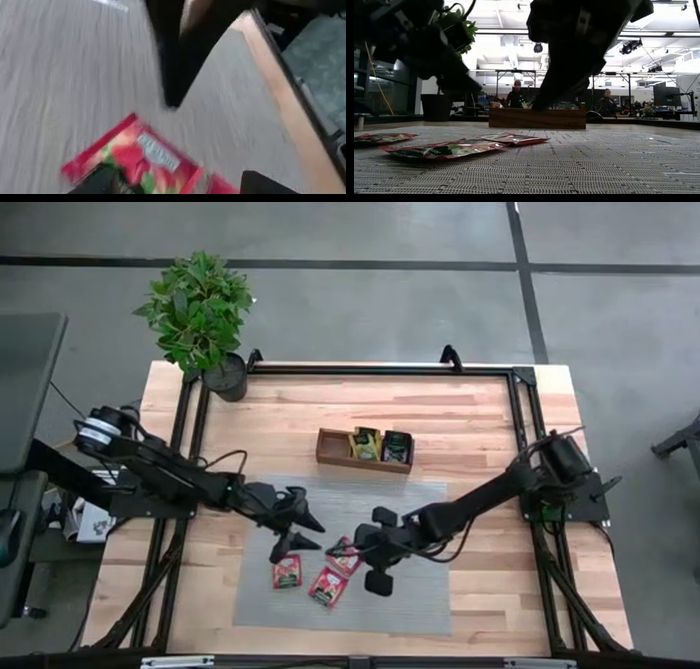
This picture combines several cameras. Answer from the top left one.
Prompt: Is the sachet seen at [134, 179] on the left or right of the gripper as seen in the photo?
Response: left

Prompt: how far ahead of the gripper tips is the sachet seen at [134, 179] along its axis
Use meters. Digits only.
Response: 0.078

